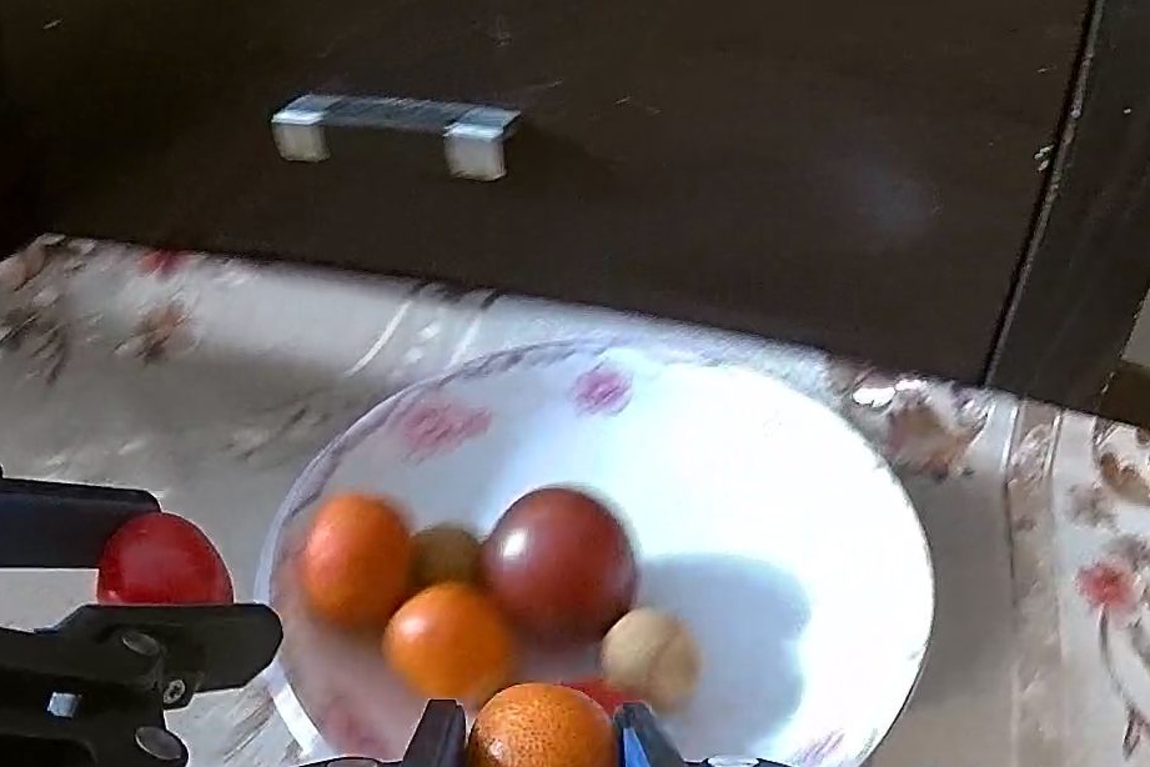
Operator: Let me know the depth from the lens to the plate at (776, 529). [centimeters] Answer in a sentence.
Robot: From the lens, the plate at (776, 529) is about 28.0 cm away.
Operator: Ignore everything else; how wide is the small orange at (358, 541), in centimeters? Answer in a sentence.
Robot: For the small orange at (358, 541), the width is 3.0 cm.
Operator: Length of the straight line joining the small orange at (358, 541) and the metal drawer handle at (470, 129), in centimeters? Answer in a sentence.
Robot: From the small orange at (358, 541) to the metal drawer handle at (470, 129) it is 15.4 cm.
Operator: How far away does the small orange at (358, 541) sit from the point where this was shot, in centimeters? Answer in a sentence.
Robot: In this image, the depth of the small orange at (358, 541) is roughly 24.0 cm.
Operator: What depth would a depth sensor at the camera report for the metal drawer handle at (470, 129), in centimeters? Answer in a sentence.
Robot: The camera is separated from the metal drawer handle at (470, 129) by 30.3 cm.
